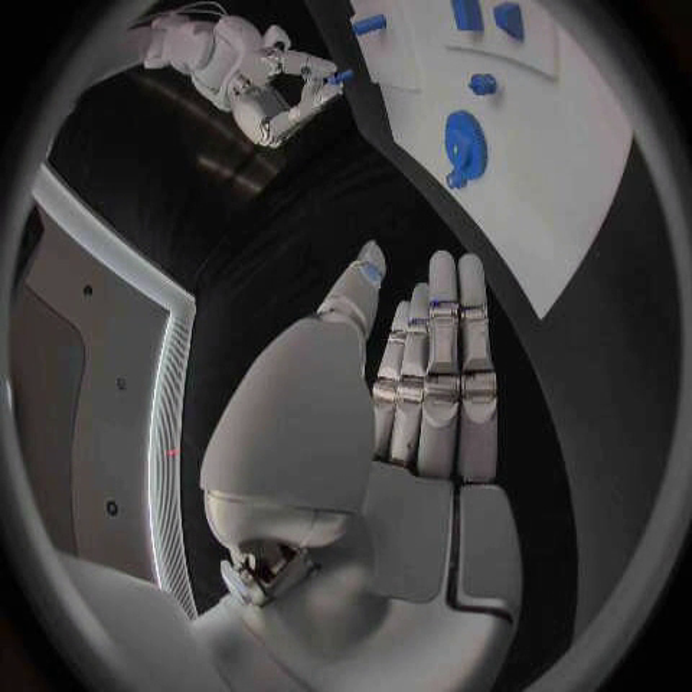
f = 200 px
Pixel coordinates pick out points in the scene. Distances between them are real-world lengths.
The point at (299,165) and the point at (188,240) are 84.6 cm apart.
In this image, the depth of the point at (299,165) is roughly 87.2 cm.
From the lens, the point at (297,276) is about 82.6 cm away.
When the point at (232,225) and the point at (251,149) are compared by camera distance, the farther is the point at (232,225).
